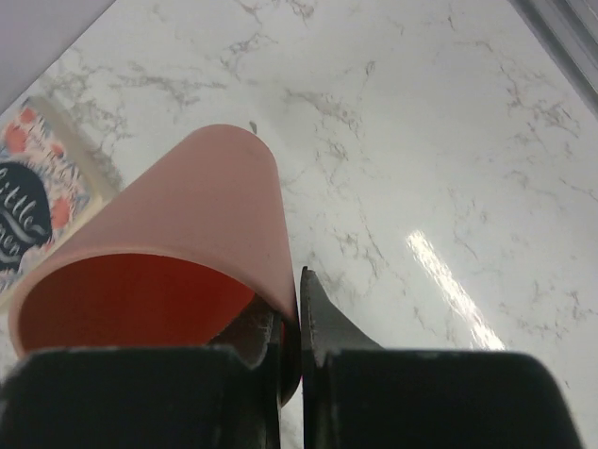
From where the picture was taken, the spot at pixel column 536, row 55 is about 28.8 cm away.
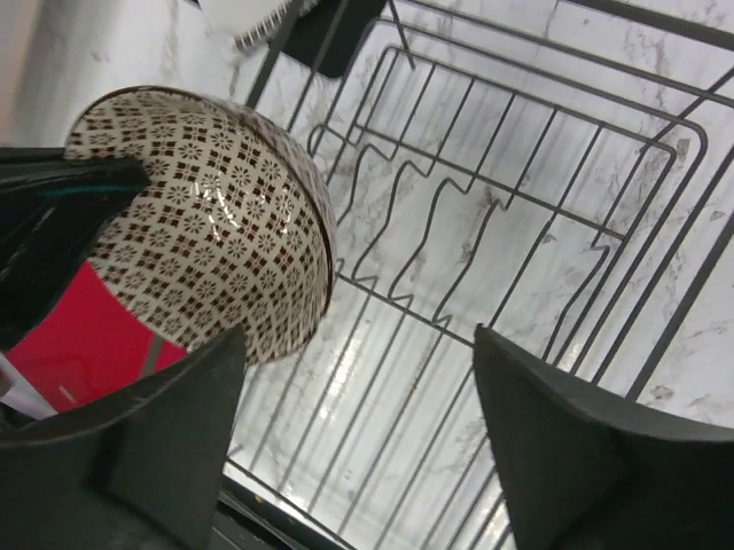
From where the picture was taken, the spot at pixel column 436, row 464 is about 35.2 cm away.
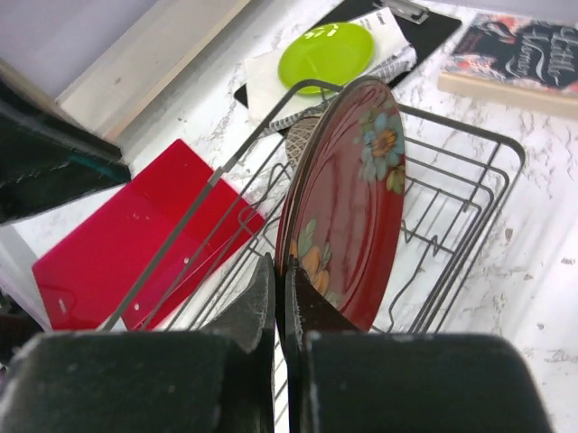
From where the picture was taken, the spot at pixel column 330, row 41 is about 55.8 cm away.
